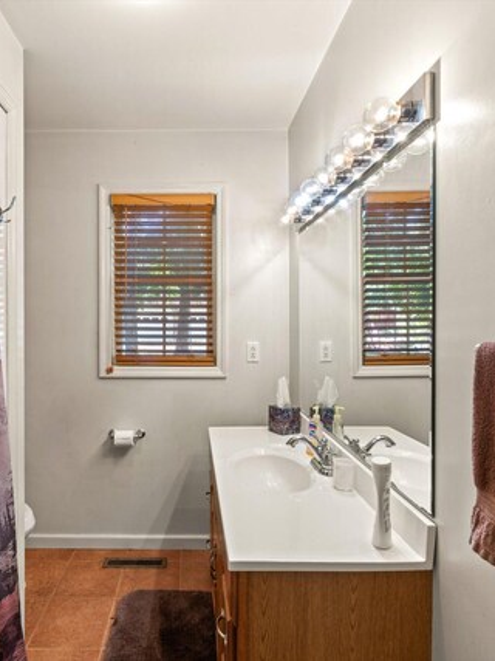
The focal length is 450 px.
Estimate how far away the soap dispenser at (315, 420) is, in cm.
197.5
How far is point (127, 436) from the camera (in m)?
2.53
